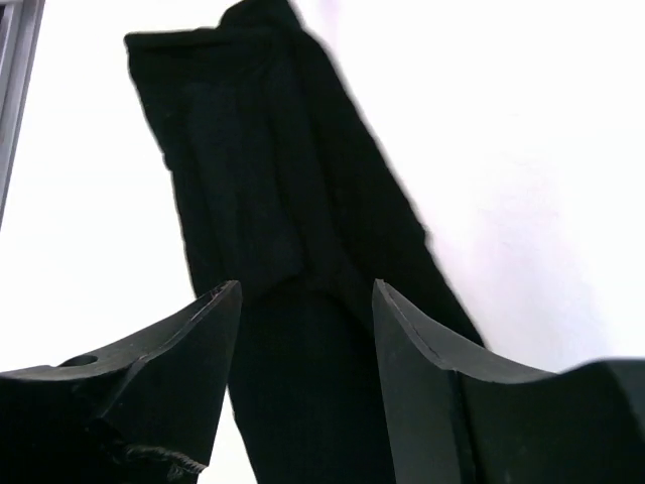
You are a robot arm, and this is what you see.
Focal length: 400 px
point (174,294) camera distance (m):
0.305
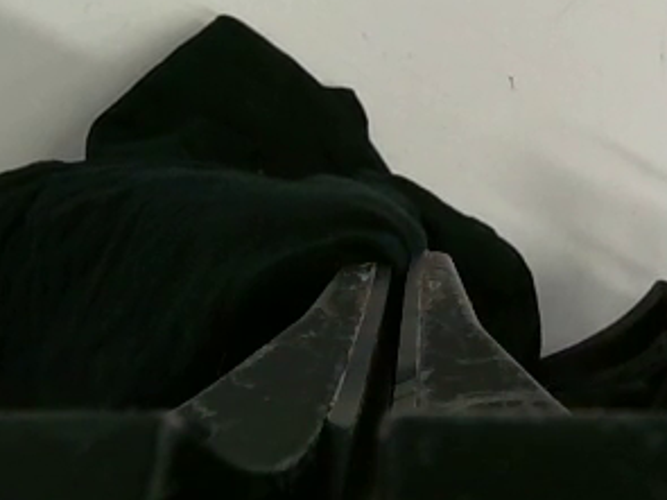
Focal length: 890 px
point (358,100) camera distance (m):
0.578
